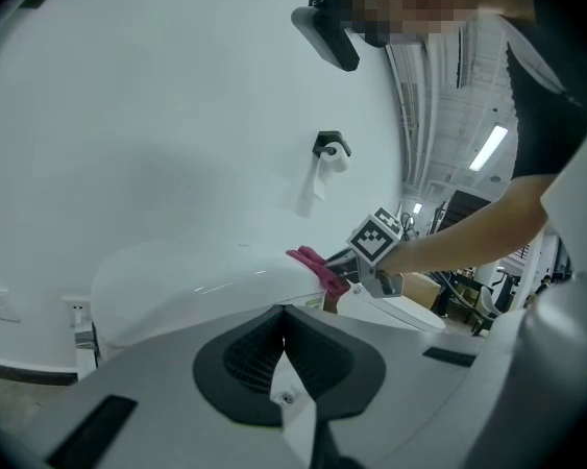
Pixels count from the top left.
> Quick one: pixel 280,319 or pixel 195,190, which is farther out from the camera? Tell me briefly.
Of the two, pixel 195,190 and pixel 280,319, the farther is pixel 195,190.
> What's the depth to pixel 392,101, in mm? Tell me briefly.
Pixel 392,101 is at a depth of 1307 mm.
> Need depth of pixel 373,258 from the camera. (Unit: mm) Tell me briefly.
Pixel 373,258 sits 258 mm from the camera.
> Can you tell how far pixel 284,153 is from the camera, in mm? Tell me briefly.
The camera is separated from pixel 284,153 by 500 mm.
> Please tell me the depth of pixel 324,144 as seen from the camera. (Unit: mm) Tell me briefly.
In camera coordinates, pixel 324,144 has a depth of 599 mm.
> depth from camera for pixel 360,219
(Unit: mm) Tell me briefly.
Relative to the camera, pixel 360,219 sits at a depth of 1405 mm.
